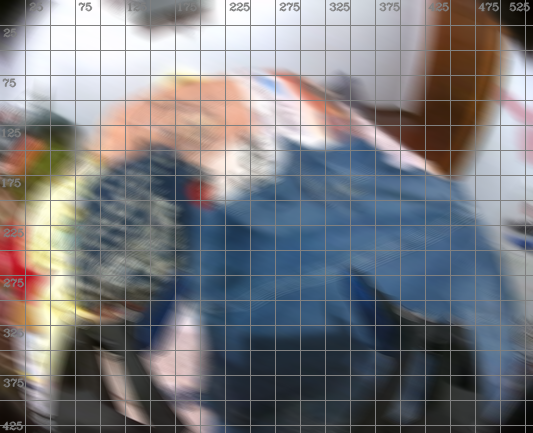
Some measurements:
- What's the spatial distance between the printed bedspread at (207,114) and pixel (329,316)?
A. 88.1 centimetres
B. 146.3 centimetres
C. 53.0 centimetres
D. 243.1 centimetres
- C. 53.0 centimetres
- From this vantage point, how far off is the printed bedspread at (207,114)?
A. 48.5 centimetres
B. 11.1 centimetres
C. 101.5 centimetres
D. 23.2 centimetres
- A. 48.5 centimetres
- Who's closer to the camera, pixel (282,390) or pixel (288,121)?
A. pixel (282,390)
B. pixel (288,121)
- A. pixel (282,390)
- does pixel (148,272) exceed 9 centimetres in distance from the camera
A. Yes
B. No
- A. Yes
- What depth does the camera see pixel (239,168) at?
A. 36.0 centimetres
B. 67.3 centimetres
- A. 36.0 centimetres
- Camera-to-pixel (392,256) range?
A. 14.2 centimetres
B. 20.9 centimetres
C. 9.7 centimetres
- B. 20.9 centimetres
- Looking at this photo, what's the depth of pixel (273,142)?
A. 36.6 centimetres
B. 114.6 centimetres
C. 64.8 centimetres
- A. 36.6 centimetres
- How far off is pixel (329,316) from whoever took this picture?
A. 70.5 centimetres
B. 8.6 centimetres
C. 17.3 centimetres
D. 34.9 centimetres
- C. 17.3 centimetres
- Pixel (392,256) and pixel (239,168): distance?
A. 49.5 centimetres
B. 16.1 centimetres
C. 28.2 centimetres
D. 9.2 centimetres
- C. 28.2 centimetres
